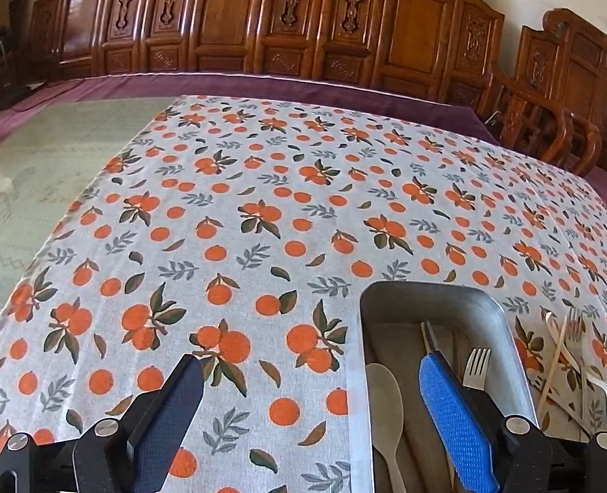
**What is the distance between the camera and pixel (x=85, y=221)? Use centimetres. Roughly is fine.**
About 33 centimetres.

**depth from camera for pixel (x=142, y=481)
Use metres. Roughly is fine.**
About 0.06 metres.

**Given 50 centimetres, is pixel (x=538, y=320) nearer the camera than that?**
Yes.

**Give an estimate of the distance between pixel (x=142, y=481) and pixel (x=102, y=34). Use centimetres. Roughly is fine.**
About 164 centimetres.

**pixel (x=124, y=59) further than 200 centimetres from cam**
No.

